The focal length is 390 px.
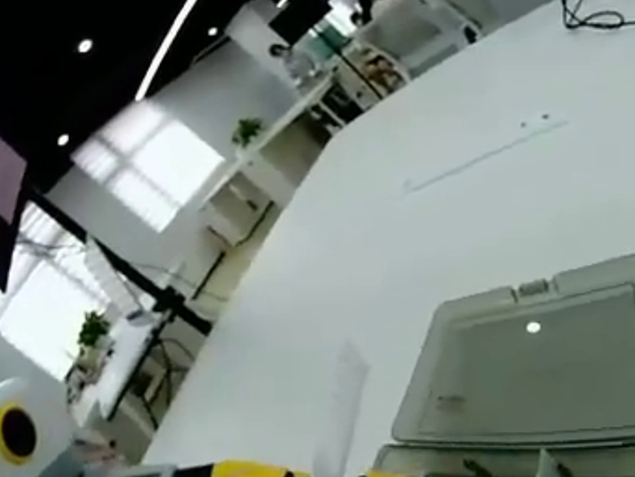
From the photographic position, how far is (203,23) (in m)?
4.887

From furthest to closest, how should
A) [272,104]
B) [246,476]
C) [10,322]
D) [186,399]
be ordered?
1. [272,104]
2. [10,322]
3. [186,399]
4. [246,476]

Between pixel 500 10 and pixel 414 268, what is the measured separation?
0.841 m

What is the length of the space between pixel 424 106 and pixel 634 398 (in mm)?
742

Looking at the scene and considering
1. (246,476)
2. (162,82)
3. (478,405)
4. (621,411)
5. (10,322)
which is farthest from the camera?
(162,82)

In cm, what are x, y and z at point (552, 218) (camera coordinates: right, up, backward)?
(20.2, 2.4, -29.8)

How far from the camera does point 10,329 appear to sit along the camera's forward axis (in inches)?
134.62

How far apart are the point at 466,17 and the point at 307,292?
5.138 ft

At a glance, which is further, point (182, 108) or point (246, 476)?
point (182, 108)

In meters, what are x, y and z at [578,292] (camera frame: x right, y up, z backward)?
(0.161, -0.028, -0.204)

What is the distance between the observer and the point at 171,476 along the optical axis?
0.158m

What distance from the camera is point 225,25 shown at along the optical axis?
5184 millimetres

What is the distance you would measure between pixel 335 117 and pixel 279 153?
656 millimetres

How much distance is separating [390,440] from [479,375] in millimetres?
95

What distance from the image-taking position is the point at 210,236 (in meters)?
5.003

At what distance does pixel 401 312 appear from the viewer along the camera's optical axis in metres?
0.372

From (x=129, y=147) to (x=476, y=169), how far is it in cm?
527.3

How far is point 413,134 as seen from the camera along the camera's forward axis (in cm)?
71.0

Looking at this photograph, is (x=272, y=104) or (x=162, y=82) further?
(x=272, y=104)

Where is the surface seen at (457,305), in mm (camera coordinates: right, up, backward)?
(103, -47, -274)

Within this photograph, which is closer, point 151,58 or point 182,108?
point 151,58

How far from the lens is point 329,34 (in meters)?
3.301

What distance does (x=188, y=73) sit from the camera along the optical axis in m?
5.508
